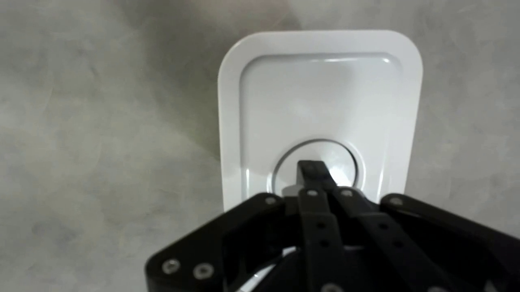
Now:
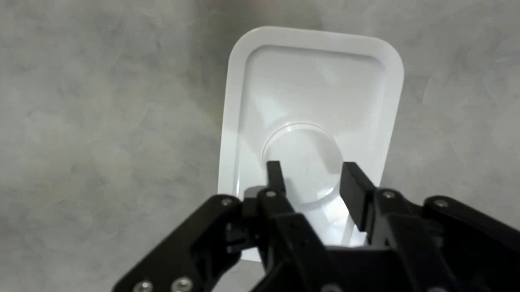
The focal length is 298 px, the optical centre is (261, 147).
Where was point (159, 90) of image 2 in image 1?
[109, 122]
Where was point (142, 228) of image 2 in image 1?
[133, 270]
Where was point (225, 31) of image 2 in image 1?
[167, 40]
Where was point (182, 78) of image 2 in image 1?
[132, 102]
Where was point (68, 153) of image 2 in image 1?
[25, 215]
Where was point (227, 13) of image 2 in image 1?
[164, 18]
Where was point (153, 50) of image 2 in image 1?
[90, 79]
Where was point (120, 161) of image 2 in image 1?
[88, 208]
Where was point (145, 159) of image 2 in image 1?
[115, 199]
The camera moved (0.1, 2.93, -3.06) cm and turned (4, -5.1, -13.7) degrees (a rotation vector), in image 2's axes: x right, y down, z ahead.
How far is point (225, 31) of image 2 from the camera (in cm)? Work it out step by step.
Same point in image 1: (167, 40)
Lens distortion: small
Without the rotation = (167, 40) rotated by (-4, 5.1, 13.7) degrees = (221, 49)
Parallax in y = 49 − 31 = 18 px
Pixels from centre = 49 − 147 = -98 px
Depth = (focal length × move down − pixels from centre × move ahead) / parallax = (298 × 2.93 − (-98) × (-3.06)) / 18 = (873.14 − 299.88) / 18 = 573.26 / 18 = 31.8 cm
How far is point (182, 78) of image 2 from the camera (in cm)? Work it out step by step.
Same point in image 1: (132, 102)
Lens distortion: small
Without the rotation = (132, 102) rotated by (-4, 5.1, 13.7) degrees = (175, 99)
Parallax in y = 99 − 78 = 21 px
Pixels from centre = 99 − 147 = -48 px
Depth = (focal length × move down − pixels from centre × move ahead) / parallax = (298 × 2.93 − (-48) × (-3.06)) / 21 = (873.14 − 146.88) / 21 = 726.26 / 21 = 34.6 cm
